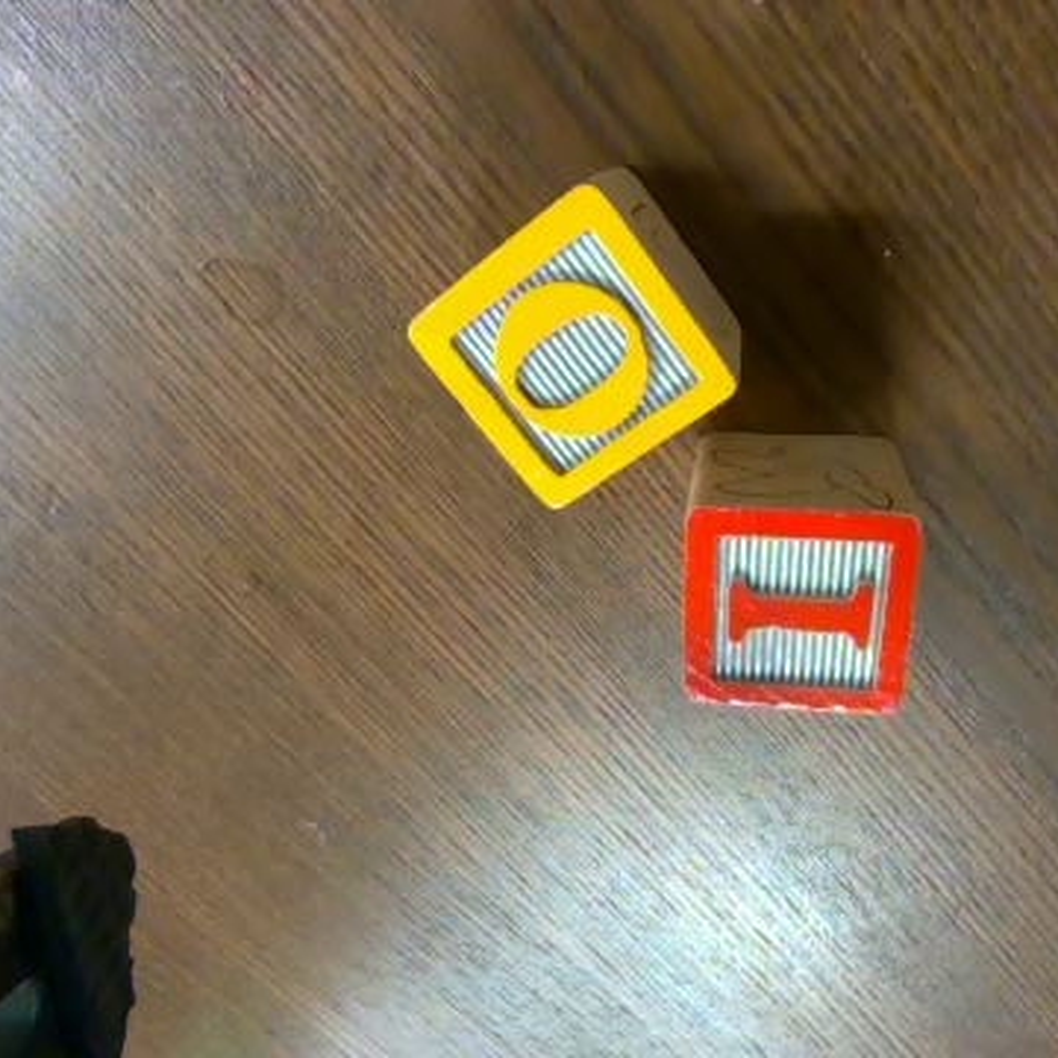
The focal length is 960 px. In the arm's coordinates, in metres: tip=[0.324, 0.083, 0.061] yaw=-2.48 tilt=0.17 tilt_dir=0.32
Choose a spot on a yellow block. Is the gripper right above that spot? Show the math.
Yellow block: at (621, 280)
Spot straight below the gripper: (662, 568)
Error right in the image ≈ -0.004 m
Error up in the image ≈ 0.051 m
Image right, in the arm's axes = (cos(yaw), sin(yaw)) = (cos(-2.48), sin(-2.48)) = (-0.789, -0.614)
Image up, in the arm's axes = (-sin(yaw), cos(yaw)) = (0.614, -0.789)
Move = error right × image right + error up × image up = -0.004 × (-0.789, -0.614) + 0.051 × (0.614, -0.789) = (0.034, -0.038) m
New position = tip + move = (0.324, 0.083) + (0.034, -0.038) = (0.358, 0.045) m
Distance to move = √(0.034² + (-0.038)²) = 0.051 m
Lined up (within 0.02 m)? 0.051 ≥ 0.02, so no
